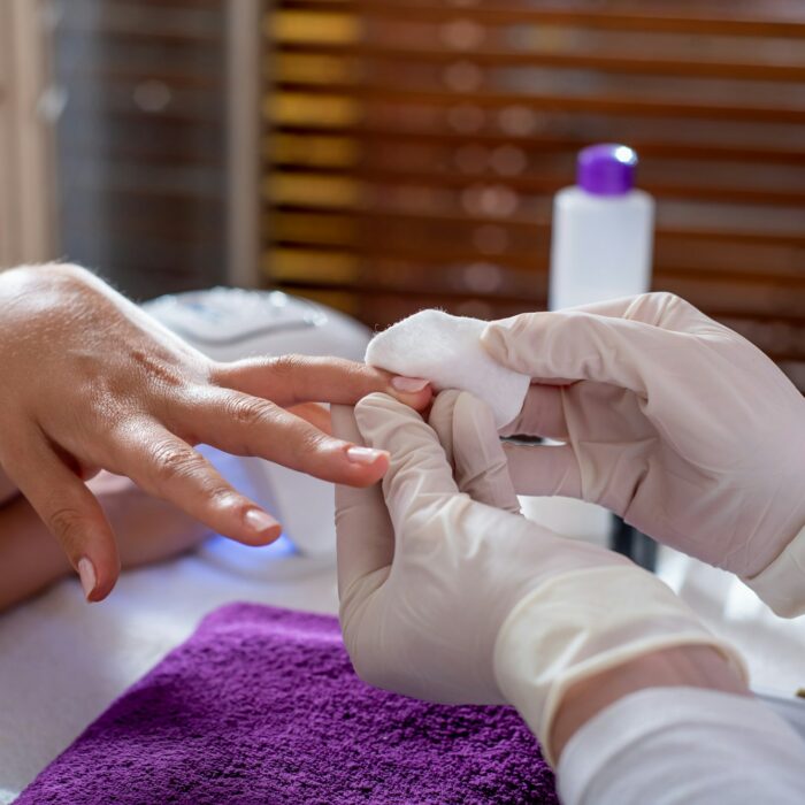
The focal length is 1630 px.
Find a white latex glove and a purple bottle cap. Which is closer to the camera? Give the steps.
White latex glove: at (481, 574), depth ≈ 48.2 cm
Purple bottle cap: at (606, 169), depth ≈ 83.9 cm
Comparison: 48.2 < 83.9
Answer: white latex glove
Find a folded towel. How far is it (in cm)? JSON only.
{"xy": [289, 733], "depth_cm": 56.4}
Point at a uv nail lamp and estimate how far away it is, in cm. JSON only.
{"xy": [259, 476], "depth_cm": 73.5}
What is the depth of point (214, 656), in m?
0.618
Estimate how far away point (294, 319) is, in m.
0.783
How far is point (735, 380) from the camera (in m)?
0.545
